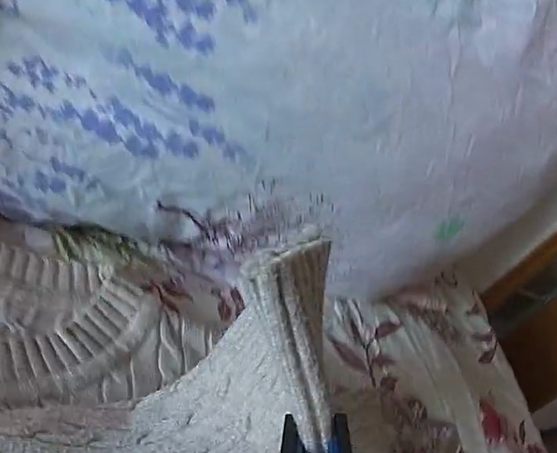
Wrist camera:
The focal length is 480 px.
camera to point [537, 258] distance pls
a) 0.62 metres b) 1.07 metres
a
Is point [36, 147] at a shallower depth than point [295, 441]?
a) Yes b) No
b
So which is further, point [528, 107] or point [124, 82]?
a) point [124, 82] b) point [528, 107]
b
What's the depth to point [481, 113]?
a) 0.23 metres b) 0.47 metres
a
